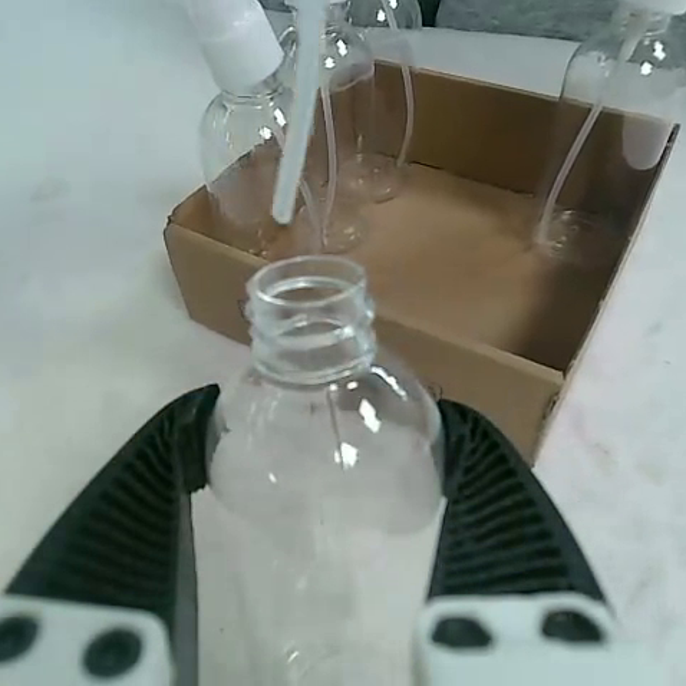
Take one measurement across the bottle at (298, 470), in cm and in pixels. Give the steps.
Actual size ≈ 4.5 cm
Edge pixels: (208, 470), (439, 470)
Size in the image = 439 - 208 = 231 px
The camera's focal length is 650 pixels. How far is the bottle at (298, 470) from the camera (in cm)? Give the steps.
Depth = focal length · actual size / size in the image = 650 · 4.5 / 231 = 12.7 cm
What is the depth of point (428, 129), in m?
0.366
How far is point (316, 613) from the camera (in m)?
0.214
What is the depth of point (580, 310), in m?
0.305
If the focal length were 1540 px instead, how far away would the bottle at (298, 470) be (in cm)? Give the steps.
Depth = focal length · actual size / size in the image = 1540 · 4.5 / 231 = 30.0 cm
